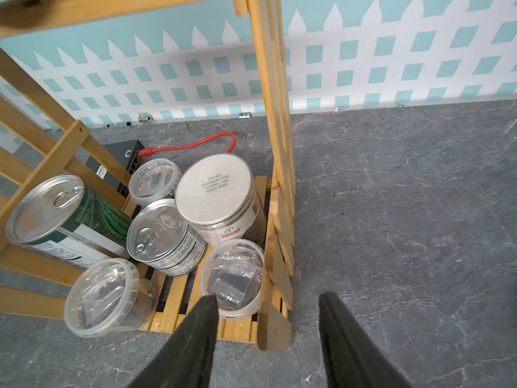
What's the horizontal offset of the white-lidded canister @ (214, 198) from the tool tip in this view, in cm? 5.7 centimetres left
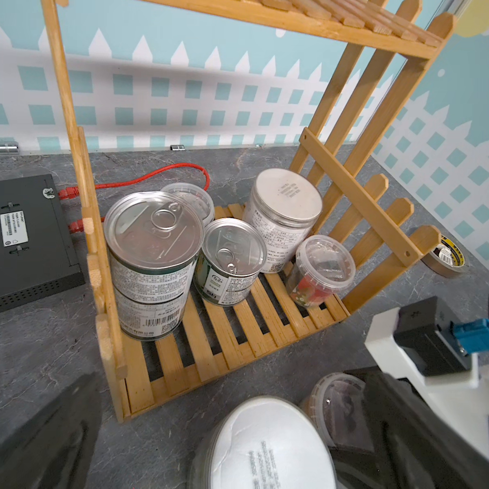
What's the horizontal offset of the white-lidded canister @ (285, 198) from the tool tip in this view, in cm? 6.3 centimetres right
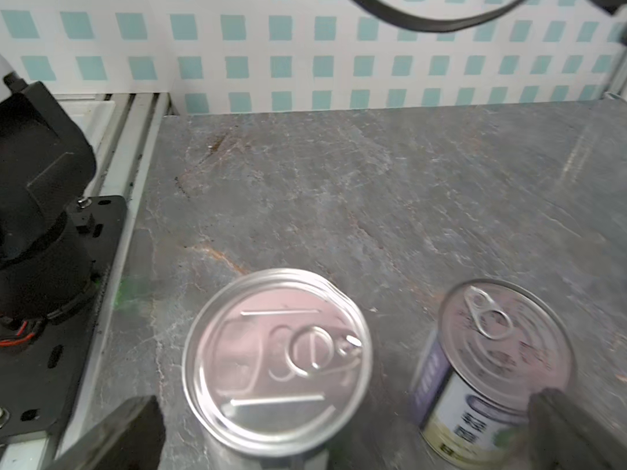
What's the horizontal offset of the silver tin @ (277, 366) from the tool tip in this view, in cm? 2.8 centimetres left
